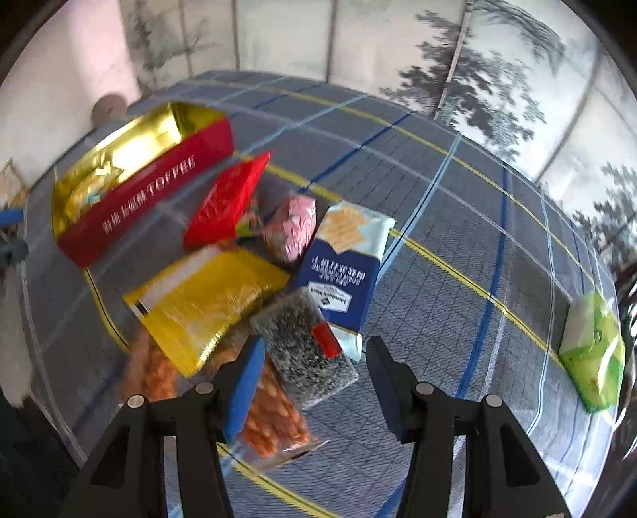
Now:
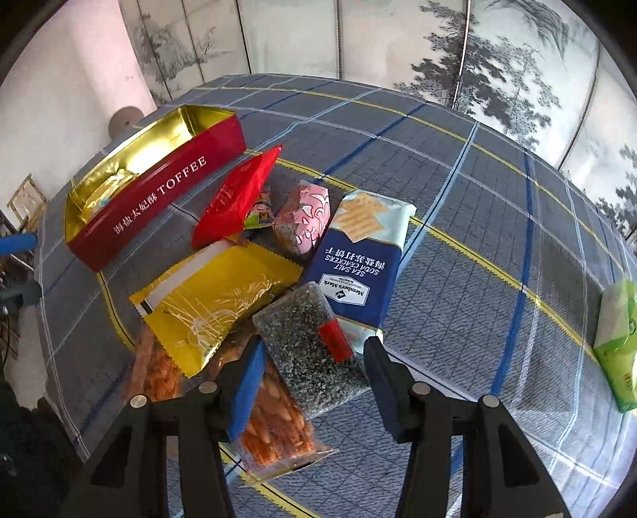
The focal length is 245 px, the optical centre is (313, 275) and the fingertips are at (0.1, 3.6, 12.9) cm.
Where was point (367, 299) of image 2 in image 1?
[349, 307]
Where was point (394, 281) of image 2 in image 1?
[373, 289]
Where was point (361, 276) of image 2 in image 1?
[344, 285]
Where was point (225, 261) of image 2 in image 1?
[218, 266]
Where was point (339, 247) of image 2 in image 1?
[324, 256]
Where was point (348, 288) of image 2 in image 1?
[332, 296]
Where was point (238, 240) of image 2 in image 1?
[228, 245]
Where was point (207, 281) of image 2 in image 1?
[201, 285]
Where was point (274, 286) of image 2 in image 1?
[264, 292]
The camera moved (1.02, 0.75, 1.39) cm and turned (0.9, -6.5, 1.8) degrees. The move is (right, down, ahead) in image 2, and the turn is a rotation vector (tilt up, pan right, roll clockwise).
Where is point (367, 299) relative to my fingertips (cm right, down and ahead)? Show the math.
Same point in image 1: (349, 307)
Lens distortion: small
Without the rotation = (349, 307) rotated by (-0.9, 6.5, -1.8) degrees = (379, 310)
Shift in x = 379 - 367 = 12 px
Pixels from centre = 379 - 313 = 66 px
Depth = (focal length * move right - pixels from centre * move ahead) / shift = (245 * 1.02 - 66 * 1.39) / 12 = (249.9 - 91.74) / 12 = 158.16 / 12 = 13.2 cm
Right of the camera = (x - centre x) * depth / focal length = (367 - 313) * 13.2 / 245 = 2.9 cm
Down from the camera = (y - centre y) * depth / focal length = (299 - 275) * 13.2 / 245 = 1.3 cm
Offset = (right, down, depth) - fingertips = (2.9, 1.3, 13.2) - (0.1, 3.6, 12.9) = (2.8, -2.3, 0.3) cm
If I closed now, would that point be between the fingertips? no
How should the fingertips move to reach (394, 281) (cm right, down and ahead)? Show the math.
Same point in image 1: (373, 289)
Lens distortion: too large to triangulate
Depth by eye ~ 14.6 cm
Right of the camera ~ 5.0 cm
Down from the camera ~ 0.3 cm
Offset = (right, down, depth) - fingertips = (5.0, 0.3, 14.6) - (0.1, 3.6, 12.9) = (4.9, -3.3, 1.7) cm
If I closed now, would that point be between the fingertips? no
